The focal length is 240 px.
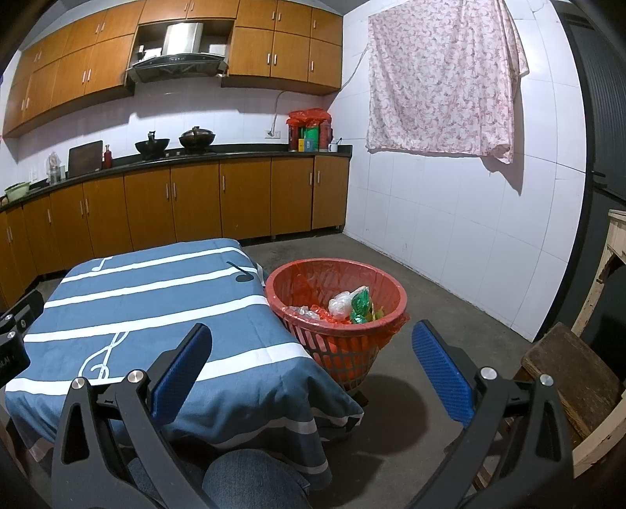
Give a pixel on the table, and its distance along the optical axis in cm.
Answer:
[157,313], 34.3 cm

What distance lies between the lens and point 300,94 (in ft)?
6.89

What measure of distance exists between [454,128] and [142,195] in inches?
81.74

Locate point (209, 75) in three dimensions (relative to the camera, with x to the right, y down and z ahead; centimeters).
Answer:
(-95.3, -166.2, 161.6)

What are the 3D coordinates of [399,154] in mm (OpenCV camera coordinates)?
(611, -722, 1535)

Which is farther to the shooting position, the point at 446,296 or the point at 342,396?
the point at 446,296

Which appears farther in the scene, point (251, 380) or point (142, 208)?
point (142, 208)

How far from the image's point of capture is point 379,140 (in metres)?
1.65

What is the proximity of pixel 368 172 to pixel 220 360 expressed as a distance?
1.88 metres

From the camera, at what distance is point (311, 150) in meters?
2.05

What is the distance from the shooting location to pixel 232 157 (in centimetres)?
159.5

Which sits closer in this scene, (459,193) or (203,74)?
(459,193)

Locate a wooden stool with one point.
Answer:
[570,376]

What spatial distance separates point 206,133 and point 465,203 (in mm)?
1870

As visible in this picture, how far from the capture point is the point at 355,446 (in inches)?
21.39

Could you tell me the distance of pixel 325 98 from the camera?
85.25 inches

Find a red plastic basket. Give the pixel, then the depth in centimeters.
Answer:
(308,274), 57.1 centimeters

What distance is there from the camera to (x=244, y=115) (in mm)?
1956

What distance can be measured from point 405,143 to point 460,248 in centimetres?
79.4

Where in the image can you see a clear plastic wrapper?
[341, 303]

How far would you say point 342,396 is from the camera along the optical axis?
33.2 cm

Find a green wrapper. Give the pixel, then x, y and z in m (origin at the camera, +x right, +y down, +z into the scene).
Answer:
(361, 305), at (0.098, 0.101, 0.478)
